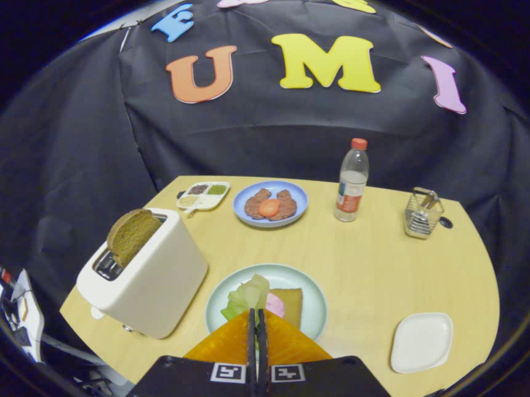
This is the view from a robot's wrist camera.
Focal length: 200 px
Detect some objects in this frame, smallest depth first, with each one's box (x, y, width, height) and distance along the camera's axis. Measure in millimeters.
brown bread slice: [106, 209, 55, 58], 224 mm
white toaster: [76, 208, 132, 131], 231 mm
light green plate: [206, 263, 121, 77], 295 mm
brown bread slice: [270, 288, 33, 41], 308 mm
small metal wire basket: [404, 187, 40, 52], 369 mm
clear plastic bottle: [334, 138, 35, 84], 375 mm
orange tomato slice: [258, 199, 22, 18], 516 mm
brown meat patty: [268, 190, 29, 31], 518 mm
brown meat patty: [244, 188, 27, 32], 537 mm
blue plate: [233, 180, 75, 48], 567 mm
white divided sauce dish: [176, 182, 54, 28], 587 mm

